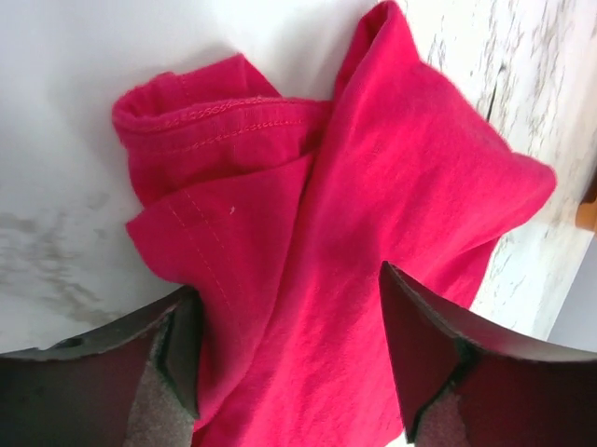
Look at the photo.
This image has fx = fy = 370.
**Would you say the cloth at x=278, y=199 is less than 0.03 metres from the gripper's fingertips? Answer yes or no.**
No.

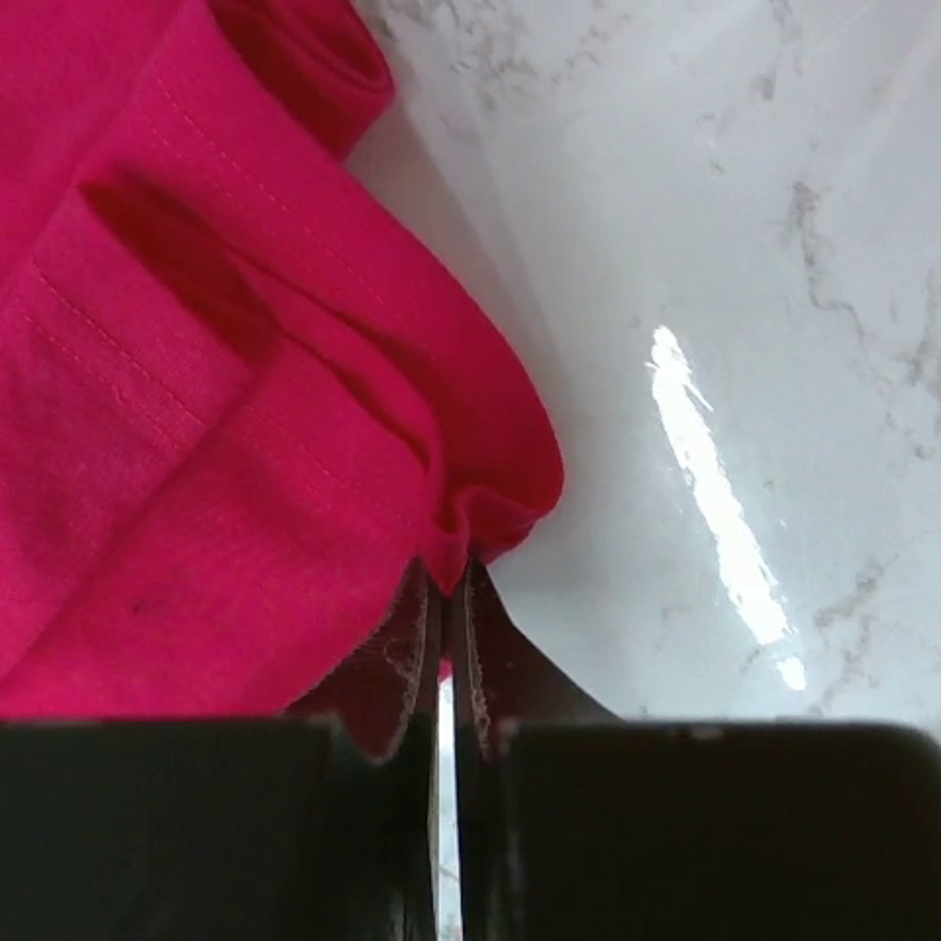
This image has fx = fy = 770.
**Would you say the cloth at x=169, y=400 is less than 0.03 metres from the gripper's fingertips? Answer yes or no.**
No.

